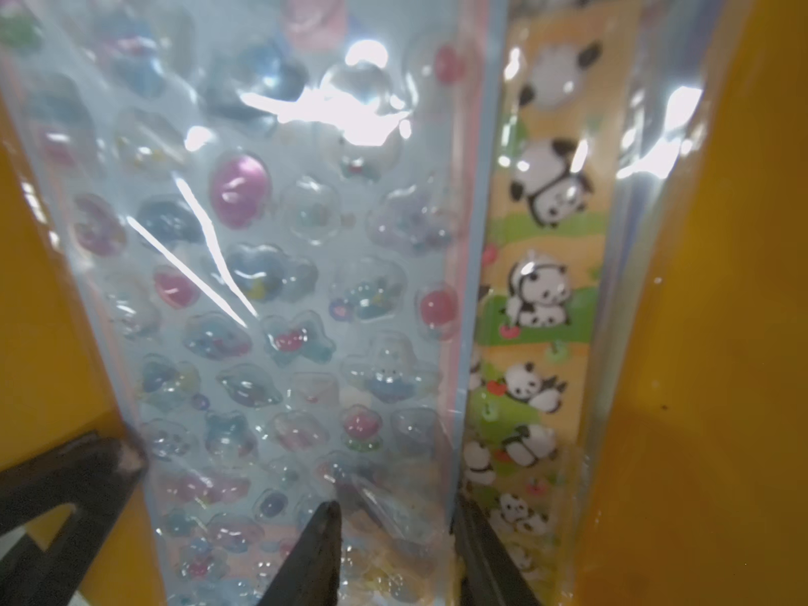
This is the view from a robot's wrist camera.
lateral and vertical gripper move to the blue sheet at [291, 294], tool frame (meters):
left 0.025 / up 0.057
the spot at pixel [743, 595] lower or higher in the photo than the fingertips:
lower
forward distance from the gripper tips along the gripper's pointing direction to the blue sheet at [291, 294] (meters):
0.011
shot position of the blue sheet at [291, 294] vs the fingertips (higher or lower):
higher
